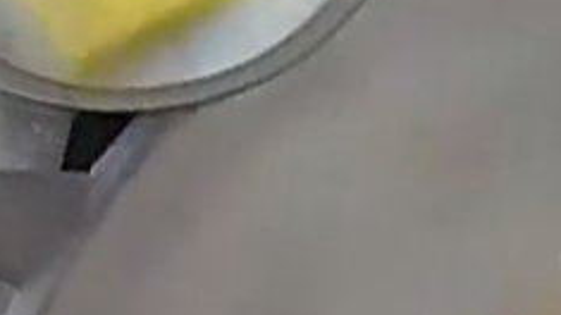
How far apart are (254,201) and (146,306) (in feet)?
0.197

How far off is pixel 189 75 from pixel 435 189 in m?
0.154

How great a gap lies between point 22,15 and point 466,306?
0.780 feet

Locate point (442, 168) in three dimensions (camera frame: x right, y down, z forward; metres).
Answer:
(0.065, 0.004, 0.600)

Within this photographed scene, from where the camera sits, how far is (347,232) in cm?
58.6

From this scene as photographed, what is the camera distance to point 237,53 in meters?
0.487

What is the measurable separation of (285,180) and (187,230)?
0.158 ft

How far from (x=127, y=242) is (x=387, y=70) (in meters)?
0.128

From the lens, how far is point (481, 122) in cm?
59.9

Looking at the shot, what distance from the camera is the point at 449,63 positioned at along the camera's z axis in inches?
22.98

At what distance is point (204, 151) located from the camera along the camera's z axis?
1.737ft

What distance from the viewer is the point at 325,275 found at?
0.582 metres

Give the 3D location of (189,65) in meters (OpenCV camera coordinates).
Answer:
(-0.030, -0.030, 0.485)

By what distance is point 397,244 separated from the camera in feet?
1.966

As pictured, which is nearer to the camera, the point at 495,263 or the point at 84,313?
the point at 84,313

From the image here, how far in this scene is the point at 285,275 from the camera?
22.48 inches

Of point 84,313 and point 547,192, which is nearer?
point 84,313

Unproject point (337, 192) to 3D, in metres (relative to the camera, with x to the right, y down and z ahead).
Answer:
(0.022, 0.013, 0.578)

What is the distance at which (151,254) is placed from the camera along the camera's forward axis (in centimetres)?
52.4

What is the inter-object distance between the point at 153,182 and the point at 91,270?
0.038 meters

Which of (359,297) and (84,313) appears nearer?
(84,313)
